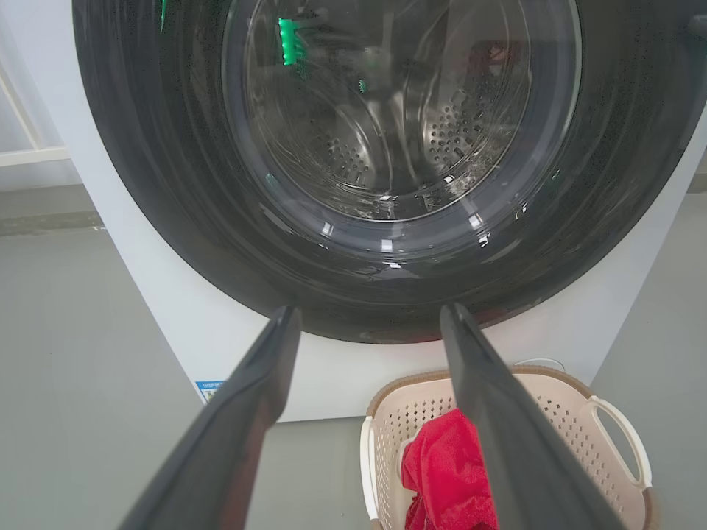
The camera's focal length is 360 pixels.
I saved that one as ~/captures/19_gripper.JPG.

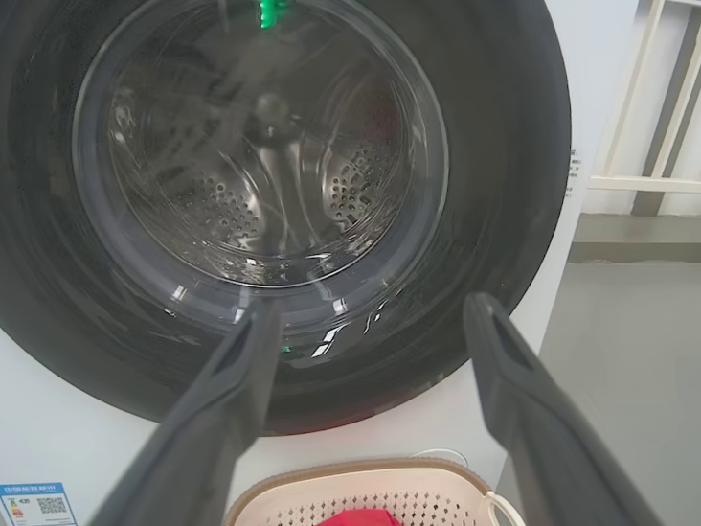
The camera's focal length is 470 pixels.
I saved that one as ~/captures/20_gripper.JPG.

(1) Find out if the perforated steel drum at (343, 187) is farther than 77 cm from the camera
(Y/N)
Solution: N
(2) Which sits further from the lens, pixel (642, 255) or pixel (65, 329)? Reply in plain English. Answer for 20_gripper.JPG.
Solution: I think pixel (642, 255).
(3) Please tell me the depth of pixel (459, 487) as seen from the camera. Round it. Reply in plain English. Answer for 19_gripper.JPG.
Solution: Approximately 39 cm.
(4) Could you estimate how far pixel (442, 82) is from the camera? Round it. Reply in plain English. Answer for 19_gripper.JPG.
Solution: Roughly 33 cm from the viewpoint.
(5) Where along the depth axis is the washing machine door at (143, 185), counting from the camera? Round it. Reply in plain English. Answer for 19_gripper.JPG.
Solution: Somewhere near 32 cm.
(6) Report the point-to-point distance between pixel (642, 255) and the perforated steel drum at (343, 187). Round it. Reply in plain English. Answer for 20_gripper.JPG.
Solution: Approximately 146 cm.
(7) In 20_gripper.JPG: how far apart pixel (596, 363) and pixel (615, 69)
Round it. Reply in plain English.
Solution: Roughly 79 cm in a straight line.
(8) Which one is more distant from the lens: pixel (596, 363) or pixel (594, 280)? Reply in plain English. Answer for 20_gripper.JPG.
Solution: My answer is pixel (594, 280).
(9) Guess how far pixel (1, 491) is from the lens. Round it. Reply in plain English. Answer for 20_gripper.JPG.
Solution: 51 cm from the camera.
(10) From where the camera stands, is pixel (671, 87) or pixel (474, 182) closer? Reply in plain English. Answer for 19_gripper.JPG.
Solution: pixel (671, 87)
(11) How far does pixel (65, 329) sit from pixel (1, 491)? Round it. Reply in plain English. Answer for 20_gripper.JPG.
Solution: Close to 27 cm.
